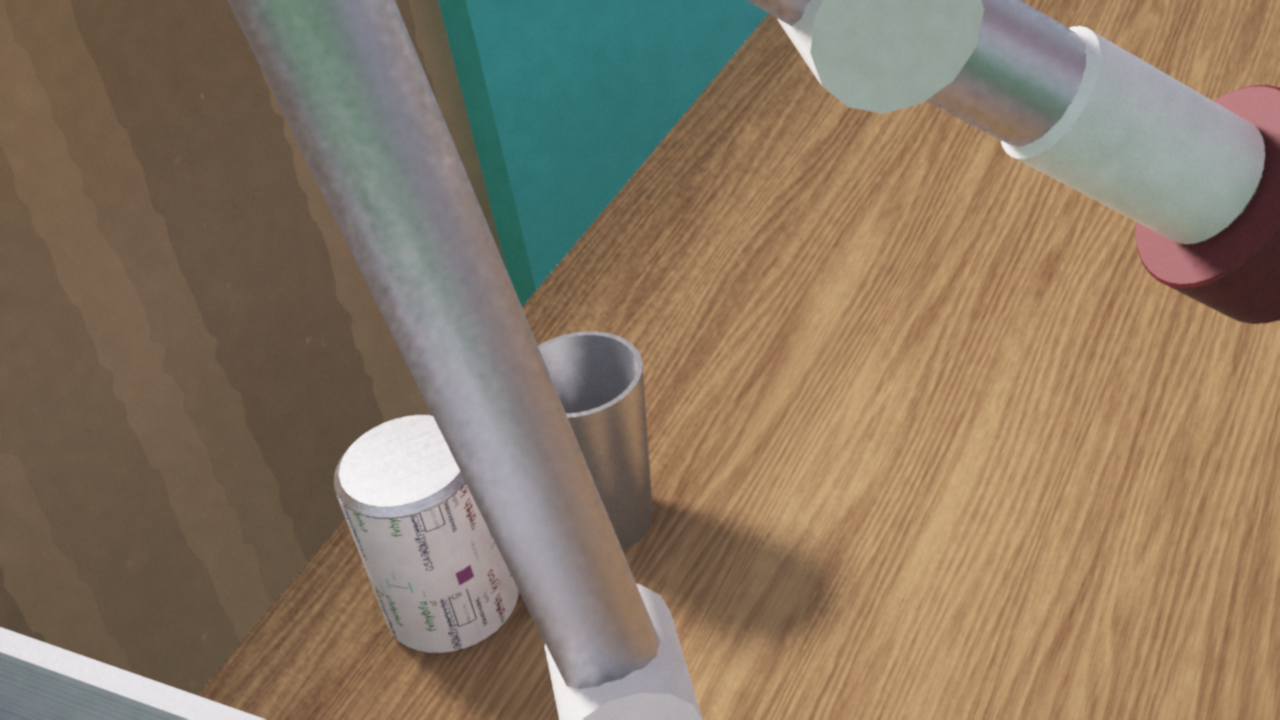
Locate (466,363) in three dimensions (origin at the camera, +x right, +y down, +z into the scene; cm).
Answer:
(-5.2, 0.1, 44.4)

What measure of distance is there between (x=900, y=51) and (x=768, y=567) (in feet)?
1.36

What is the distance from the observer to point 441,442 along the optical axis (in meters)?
0.74

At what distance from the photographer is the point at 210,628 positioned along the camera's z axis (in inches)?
47.62

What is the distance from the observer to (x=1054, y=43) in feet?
1.49

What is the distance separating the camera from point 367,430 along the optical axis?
1355mm

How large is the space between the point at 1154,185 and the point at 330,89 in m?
0.26

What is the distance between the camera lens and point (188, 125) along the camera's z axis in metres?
1.09

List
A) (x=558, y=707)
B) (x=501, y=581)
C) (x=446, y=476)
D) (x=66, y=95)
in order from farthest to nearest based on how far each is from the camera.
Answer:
(x=66, y=95) → (x=501, y=581) → (x=446, y=476) → (x=558, y=707)

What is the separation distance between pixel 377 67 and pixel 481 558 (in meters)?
0.41

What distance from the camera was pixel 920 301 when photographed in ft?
3.12

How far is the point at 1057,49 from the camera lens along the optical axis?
452 mm

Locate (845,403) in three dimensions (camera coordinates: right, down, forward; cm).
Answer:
(12.4, 2.6, 88.6)

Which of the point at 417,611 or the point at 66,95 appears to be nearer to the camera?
the point at 417,611

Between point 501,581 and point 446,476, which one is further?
point 501,581

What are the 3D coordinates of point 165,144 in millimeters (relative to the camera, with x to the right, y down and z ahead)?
(-345, -157, 1071)

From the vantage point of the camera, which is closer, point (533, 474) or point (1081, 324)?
point (533, 474)

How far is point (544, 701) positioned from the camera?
74.6cm

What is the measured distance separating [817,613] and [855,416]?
0.15m

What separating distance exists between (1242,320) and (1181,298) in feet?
1.38

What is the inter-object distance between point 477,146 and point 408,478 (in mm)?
751

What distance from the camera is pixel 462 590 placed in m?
0.75

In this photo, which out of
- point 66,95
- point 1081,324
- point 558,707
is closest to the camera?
point 558,707
